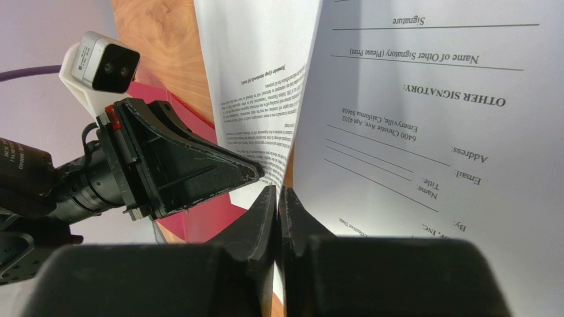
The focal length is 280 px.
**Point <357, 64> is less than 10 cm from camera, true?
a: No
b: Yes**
a

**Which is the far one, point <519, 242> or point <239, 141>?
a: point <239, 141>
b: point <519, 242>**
a

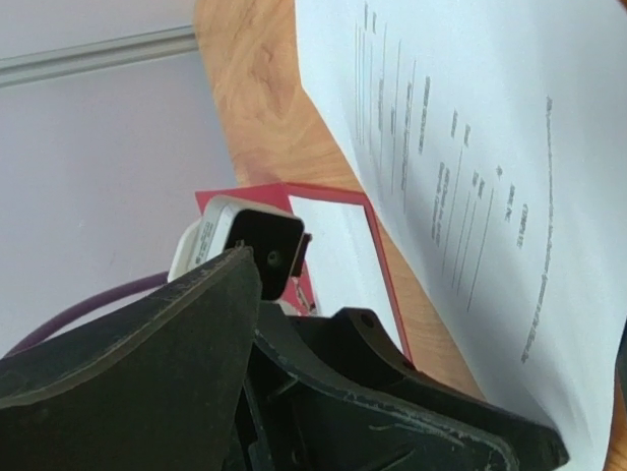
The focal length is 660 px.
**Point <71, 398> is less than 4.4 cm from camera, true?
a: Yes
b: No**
b

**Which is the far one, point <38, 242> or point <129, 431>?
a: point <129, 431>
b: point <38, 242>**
b

